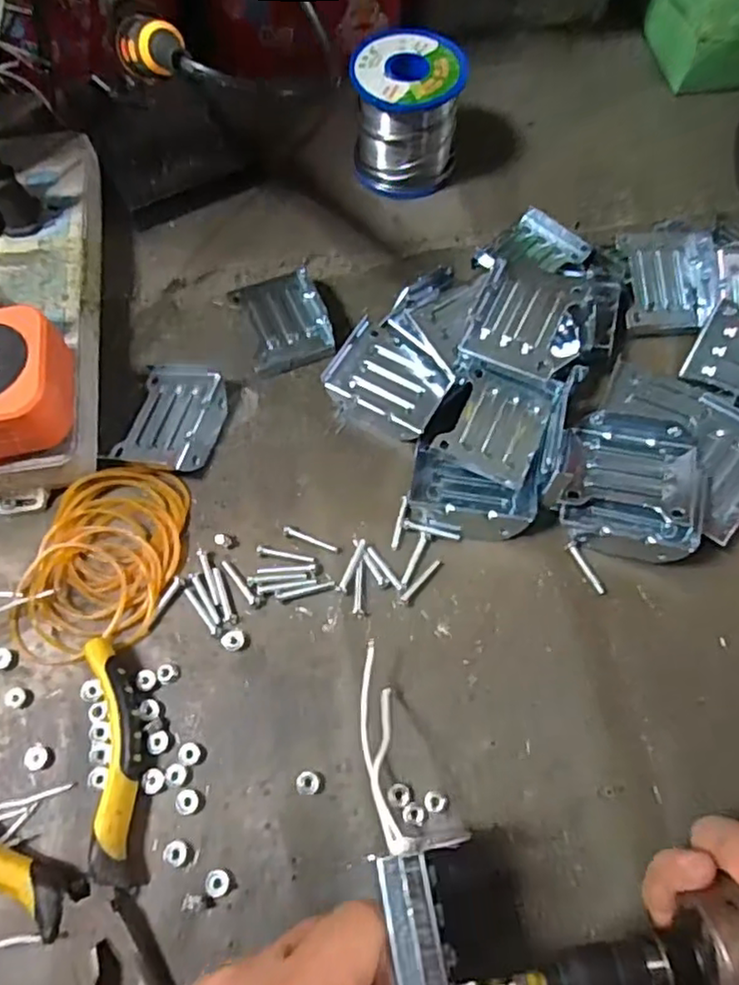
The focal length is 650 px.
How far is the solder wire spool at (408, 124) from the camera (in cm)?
39.6
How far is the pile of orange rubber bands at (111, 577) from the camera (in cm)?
30.4
